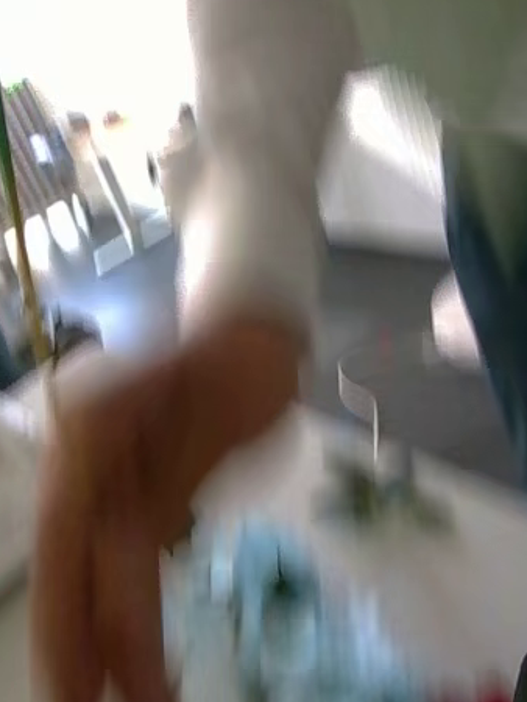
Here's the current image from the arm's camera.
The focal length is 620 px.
Q: Compute the norm of the vector from point (332,398) to point (360,498).
Options: 2.3 meters | 1.4 meters | 0.8 meters
A: 1.4 meters
Q: What's the depth of point (114,248) in this frame?
Options: 3.8 meters | 1.9 meters
A: 3.8 meters
Q: Find the real distance, not the image one, between point (376,534) and point (119,239).
Options: 2.5 meters | 3.6 meters
A: 3.6 meters
Q: which is nearer, point (332,398) or point (487,638)
Options: point (332,398) | point (487,638)
A: point (487,638)
Q: Which is farther away in this picture, point (376,534) or point (119,239)?
Options: point (376,534) | point (119,239)
A: point (119,239)
